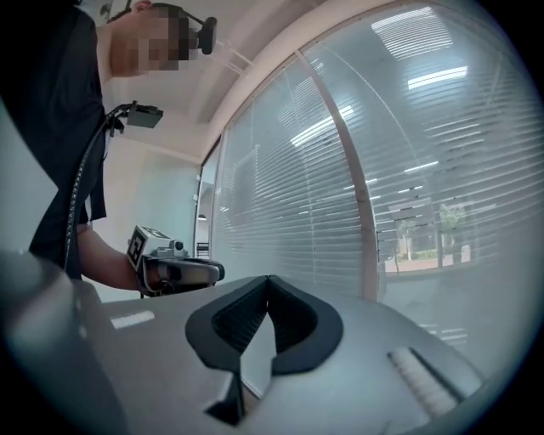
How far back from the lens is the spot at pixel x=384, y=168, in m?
about 0.264 m
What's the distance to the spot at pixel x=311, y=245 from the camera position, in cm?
about 40.8 cm
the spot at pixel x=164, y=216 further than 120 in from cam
no
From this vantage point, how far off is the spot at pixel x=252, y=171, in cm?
about 72.9 cm
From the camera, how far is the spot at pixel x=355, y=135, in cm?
about 32.8 cm
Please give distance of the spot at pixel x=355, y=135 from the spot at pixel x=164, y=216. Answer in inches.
about 79.6 in
